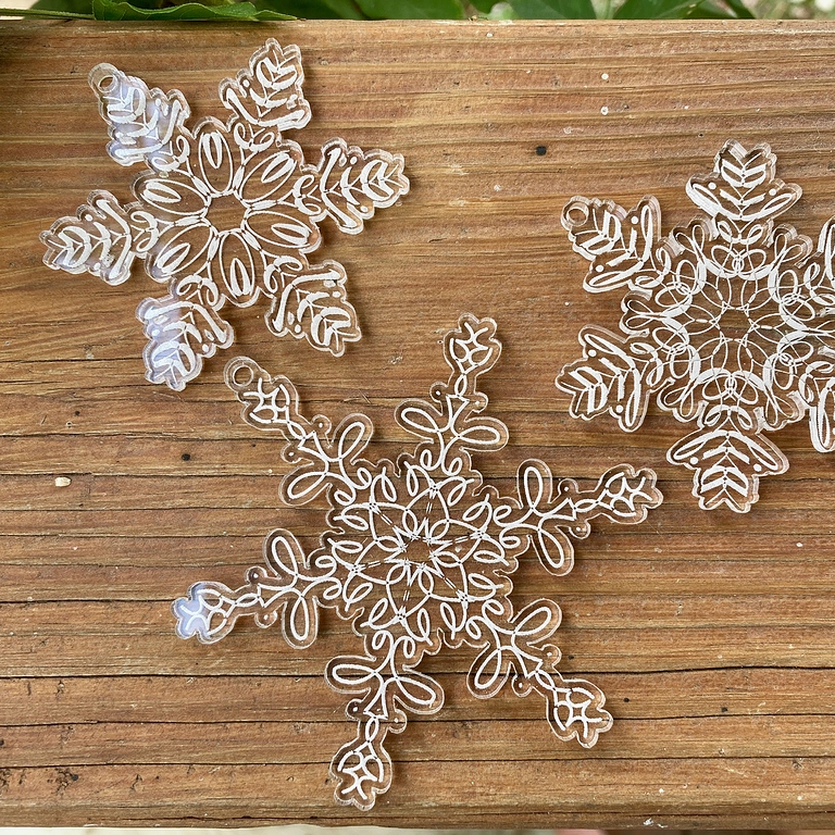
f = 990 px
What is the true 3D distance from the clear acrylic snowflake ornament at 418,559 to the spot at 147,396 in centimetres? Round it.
Approx. 6 centimetres
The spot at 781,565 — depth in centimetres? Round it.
Approx. 18 centimetres
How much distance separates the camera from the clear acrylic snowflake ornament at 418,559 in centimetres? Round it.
Approx. 18 centimetres
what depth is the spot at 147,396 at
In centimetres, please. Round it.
Approx. 18 centimetres
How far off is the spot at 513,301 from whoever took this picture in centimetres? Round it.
Approx. 18 centimetres
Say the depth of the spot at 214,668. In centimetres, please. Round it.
Approx. 18 centimetres
